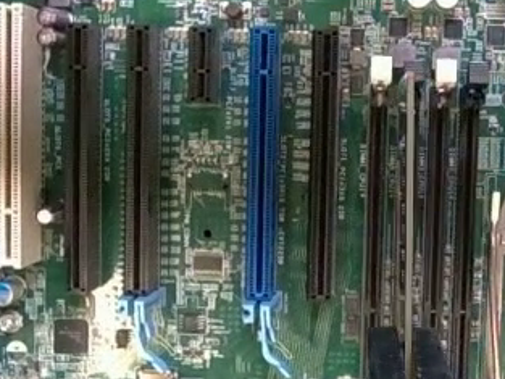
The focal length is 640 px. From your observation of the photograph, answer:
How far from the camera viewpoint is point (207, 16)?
217mm

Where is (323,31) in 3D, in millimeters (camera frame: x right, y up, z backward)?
(23, 51, -201)

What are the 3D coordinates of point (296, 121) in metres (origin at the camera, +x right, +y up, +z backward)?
(0.015, 0.023, -0.216)

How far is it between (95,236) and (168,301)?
3.3 centimetres

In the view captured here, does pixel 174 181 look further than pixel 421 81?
Yes

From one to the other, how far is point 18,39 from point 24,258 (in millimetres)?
70

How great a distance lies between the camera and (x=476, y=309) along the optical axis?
0.691 feet

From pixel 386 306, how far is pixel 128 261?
87 mm

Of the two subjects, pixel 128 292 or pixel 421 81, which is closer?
pixel 421 81

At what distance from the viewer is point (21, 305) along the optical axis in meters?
0.235

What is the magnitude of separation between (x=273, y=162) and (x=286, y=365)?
0.219 feet

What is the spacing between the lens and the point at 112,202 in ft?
0.743

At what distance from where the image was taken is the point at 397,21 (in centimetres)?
20.7

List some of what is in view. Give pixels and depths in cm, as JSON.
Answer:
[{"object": "motherboard", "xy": [194, 199], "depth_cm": 22.3}, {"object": "ram", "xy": [436, 210], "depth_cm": 20.8}]

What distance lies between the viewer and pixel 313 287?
0.684 ft

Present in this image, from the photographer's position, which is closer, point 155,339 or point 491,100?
point 491,100

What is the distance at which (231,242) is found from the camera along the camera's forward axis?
22.3cm

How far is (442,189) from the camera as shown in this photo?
0.204 metres
